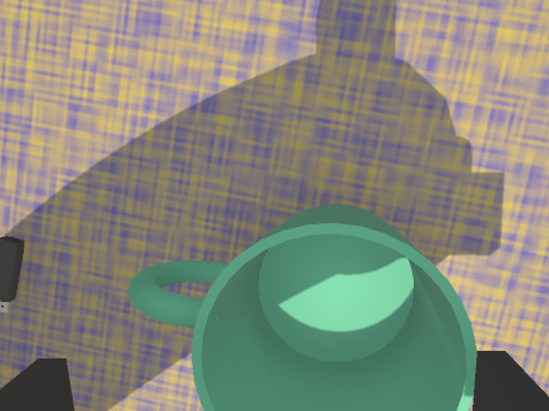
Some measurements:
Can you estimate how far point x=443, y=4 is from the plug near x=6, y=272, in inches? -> About 9.9 inches
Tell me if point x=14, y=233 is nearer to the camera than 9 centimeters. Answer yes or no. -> No
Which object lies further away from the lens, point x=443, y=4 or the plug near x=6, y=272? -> The plug near x=6, y=272
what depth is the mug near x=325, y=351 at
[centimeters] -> About 19.2 centimeters
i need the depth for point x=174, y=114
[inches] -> About 8.0 inches
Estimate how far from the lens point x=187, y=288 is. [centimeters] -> About 20.7 centimeters
